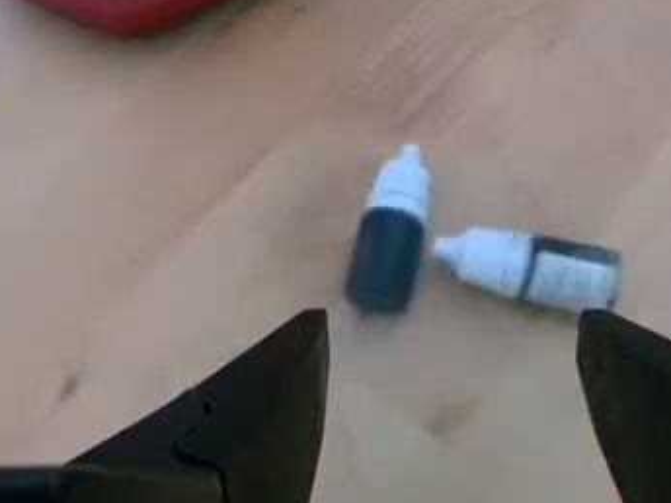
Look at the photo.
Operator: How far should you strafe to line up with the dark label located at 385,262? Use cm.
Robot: left 1.2 cm
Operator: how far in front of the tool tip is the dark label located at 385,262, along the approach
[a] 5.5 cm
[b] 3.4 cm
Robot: [a] 5.5 cm
